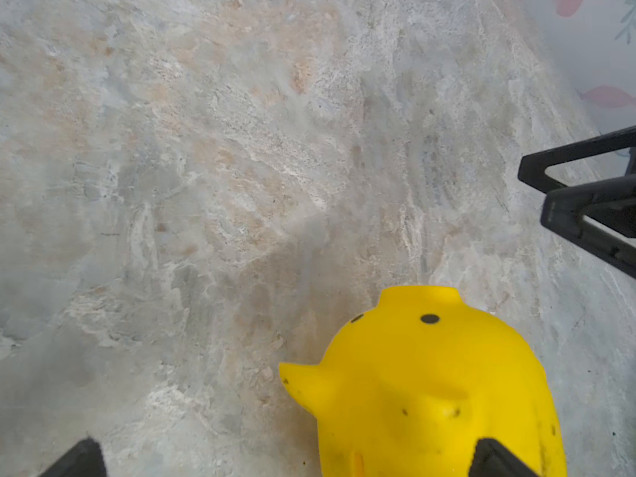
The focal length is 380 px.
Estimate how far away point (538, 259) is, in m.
0.347
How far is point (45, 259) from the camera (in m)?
0.168
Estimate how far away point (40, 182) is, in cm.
17.4
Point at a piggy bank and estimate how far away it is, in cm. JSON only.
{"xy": [426, 378], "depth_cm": 13.3}
